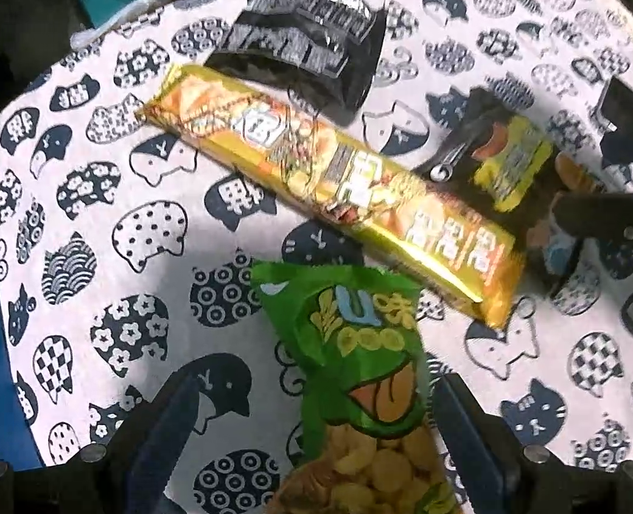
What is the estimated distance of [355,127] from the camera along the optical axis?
21.3 cm

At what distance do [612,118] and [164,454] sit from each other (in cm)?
34.0

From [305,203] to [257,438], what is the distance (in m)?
0.110

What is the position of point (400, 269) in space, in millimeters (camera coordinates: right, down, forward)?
(40, 6, 174)

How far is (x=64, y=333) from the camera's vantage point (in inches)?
6.18

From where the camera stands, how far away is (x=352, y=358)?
0.119 meters

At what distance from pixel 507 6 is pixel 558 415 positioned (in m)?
0.313

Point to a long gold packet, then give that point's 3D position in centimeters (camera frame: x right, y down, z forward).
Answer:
[335,190], at (0.8, -3.0, 16.6)

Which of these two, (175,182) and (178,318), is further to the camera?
(175,182)

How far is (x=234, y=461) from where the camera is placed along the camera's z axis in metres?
0.149

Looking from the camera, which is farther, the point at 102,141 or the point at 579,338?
the point at 102,141

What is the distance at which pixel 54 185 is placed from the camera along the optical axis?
0.180 m

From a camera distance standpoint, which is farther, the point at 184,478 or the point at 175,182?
the point at 175,182

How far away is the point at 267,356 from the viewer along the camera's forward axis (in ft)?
0.552

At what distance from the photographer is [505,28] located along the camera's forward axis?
0.238 metres

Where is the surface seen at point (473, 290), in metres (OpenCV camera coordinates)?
(0.070, 0.014, 0.155)

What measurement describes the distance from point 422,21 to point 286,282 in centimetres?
22.9

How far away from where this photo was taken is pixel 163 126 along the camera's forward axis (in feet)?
0.635
